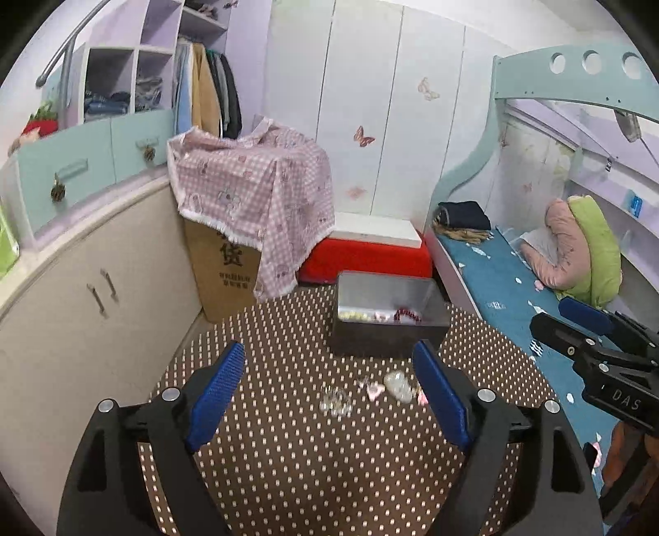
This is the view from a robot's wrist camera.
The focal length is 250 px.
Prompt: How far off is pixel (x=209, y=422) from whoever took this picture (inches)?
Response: 2.7 in or so.

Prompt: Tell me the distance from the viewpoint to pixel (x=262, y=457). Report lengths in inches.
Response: Estimated at 7.8 in.

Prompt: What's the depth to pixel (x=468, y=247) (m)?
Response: Looks like 1.282 m.

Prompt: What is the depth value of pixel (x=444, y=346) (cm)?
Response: Roughly 33.8 cm from the viewpoint.

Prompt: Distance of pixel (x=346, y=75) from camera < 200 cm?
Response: yes

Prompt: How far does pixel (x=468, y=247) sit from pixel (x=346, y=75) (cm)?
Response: roughly 121.8 cm

